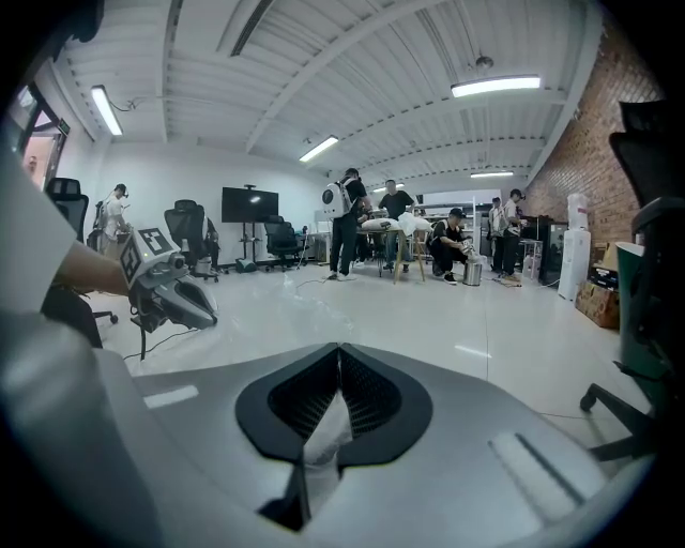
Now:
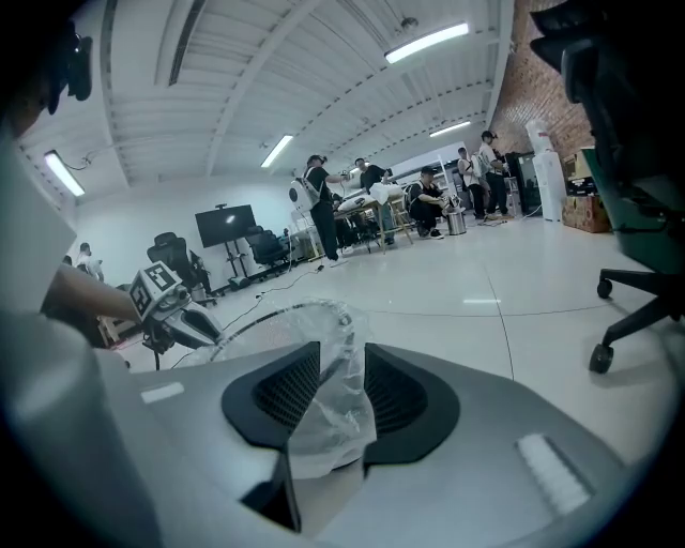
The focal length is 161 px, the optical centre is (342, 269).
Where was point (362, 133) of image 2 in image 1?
[405, 155]
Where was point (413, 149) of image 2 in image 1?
[450, 184]
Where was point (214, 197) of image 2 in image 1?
[246, 176]
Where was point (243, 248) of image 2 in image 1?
[259, 233]
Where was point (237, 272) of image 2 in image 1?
[246, 254]
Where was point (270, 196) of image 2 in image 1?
[299, 190]
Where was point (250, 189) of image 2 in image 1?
[282, 179]
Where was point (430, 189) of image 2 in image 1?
[454, 232]
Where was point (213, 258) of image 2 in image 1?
[228, 234]
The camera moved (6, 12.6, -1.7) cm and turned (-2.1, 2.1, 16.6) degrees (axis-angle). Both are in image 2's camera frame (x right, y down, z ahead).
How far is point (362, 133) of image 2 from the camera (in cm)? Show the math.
Match in image 1: (405, 155)
Lens distortion: too large to triangulate
Estimated depth ≈ 348.2 cm
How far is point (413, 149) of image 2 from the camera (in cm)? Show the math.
Match in image 1: (450, 184)
Lens distortion: too large to triangulate
Estimated depth ≈ 430.8 cm
